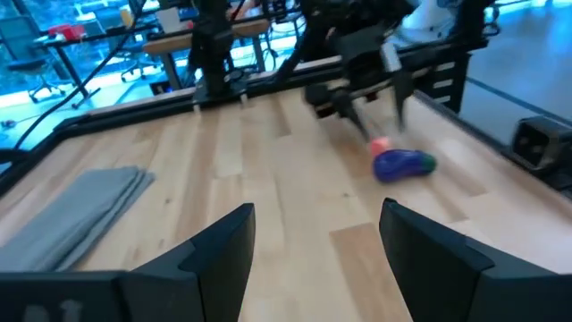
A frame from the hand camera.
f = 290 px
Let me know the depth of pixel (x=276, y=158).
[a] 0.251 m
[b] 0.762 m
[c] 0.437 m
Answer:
c
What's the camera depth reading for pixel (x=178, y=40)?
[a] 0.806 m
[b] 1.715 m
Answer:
b
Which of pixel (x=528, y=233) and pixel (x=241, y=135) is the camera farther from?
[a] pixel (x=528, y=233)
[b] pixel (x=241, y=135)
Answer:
b
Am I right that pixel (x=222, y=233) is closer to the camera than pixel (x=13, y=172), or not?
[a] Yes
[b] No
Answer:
a
